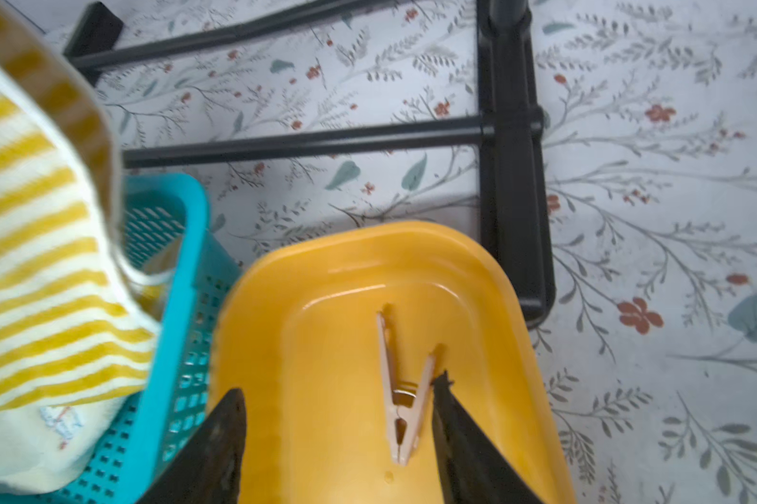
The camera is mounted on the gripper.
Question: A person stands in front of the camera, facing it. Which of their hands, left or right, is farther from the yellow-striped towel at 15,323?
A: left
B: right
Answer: A

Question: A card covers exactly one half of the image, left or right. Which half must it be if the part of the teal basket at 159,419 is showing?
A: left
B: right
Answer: B

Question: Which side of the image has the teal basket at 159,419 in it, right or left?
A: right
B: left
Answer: B

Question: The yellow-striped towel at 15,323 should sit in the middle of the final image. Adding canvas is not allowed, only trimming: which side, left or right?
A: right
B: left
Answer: A

